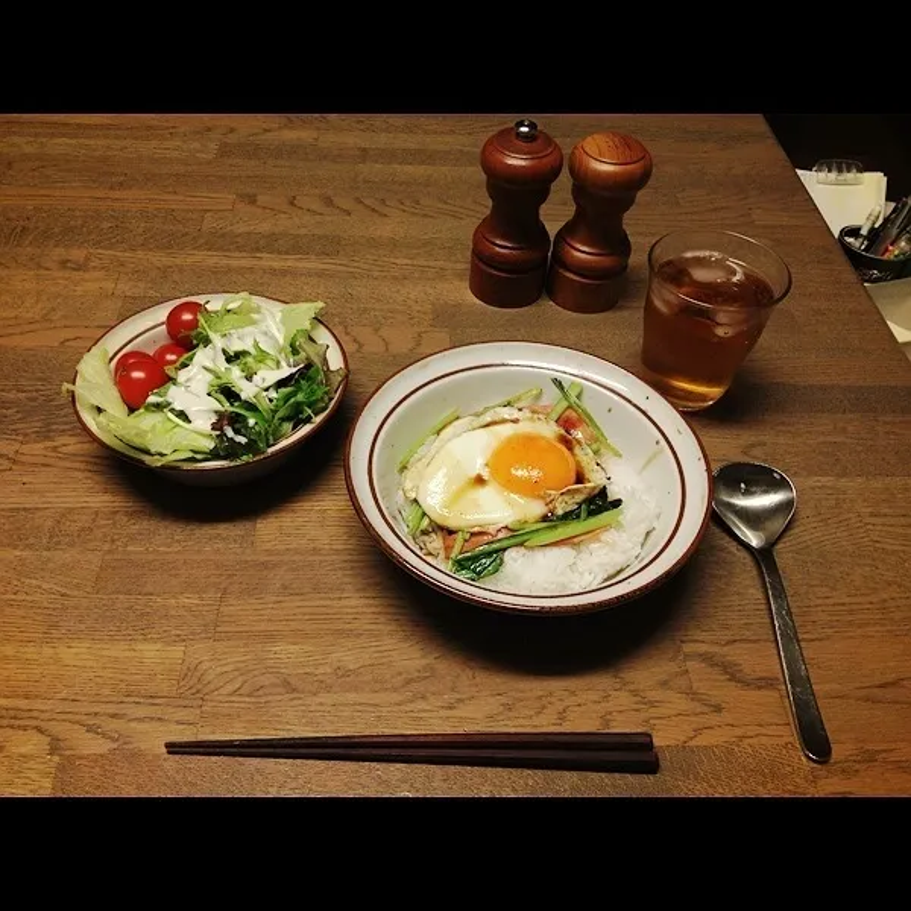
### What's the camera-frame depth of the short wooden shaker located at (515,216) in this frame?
81.6 centimeters.

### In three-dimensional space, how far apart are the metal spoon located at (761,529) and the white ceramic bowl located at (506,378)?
15.8 centimeters.

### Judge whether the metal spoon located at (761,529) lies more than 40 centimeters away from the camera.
Yes.

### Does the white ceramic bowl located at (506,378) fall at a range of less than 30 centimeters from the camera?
No.

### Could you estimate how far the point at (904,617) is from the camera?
69.0 centimeters.

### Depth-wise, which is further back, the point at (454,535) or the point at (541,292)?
The point at (541,292).

